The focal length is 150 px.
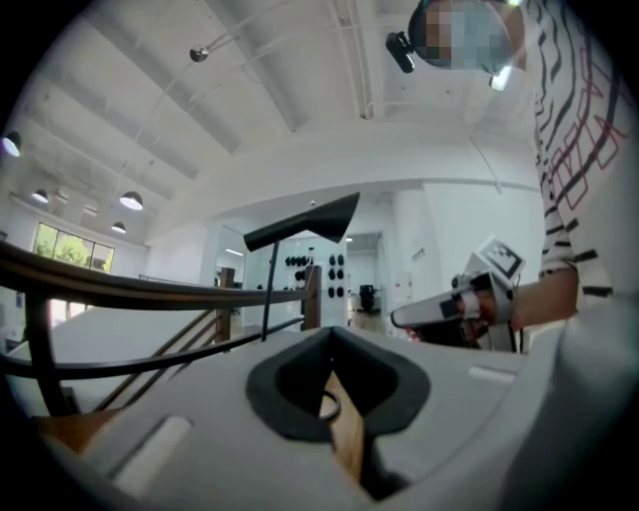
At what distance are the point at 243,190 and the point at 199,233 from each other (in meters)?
1.575

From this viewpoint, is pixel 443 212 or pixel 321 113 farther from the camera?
pixel 321 113

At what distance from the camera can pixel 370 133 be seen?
184.5 cm

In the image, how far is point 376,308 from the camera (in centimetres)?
550.0

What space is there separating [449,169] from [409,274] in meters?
1.702

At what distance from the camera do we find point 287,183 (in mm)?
1970

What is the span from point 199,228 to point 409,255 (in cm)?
428.8

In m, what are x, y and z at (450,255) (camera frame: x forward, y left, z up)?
(1.259, -1.253, -0.029)

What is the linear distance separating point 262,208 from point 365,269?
434.6cm

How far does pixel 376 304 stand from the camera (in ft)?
18.135

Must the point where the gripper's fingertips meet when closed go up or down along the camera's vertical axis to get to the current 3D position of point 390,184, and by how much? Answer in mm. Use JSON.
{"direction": "up", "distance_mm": 885}

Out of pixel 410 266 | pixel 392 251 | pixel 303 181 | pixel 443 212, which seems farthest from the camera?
pixel 392 251

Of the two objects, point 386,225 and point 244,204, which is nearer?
point 244,204

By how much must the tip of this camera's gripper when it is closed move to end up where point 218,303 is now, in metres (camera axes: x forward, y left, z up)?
(0.375, 0.415, -0.140)

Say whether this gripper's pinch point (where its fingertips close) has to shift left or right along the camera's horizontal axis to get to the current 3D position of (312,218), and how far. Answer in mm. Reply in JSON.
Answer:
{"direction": "left", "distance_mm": 41}

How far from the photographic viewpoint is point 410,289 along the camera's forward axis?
2293mm

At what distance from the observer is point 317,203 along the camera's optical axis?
3706 millimetres

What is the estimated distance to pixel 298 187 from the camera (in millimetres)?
1893

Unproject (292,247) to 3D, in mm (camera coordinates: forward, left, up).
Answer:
(4029, 913, 167)

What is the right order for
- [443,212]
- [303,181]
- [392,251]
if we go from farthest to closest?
[392,251] > [303,181] > [443,212]

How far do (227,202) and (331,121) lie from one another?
7.529 feet

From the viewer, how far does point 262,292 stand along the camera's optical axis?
0.734 meters

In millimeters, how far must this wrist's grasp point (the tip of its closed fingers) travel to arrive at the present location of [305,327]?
1343

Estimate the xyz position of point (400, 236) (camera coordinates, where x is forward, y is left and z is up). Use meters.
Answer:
(2.999, -1.594, 0.364)

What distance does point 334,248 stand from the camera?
3767mm

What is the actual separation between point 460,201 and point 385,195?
2333 millimetres
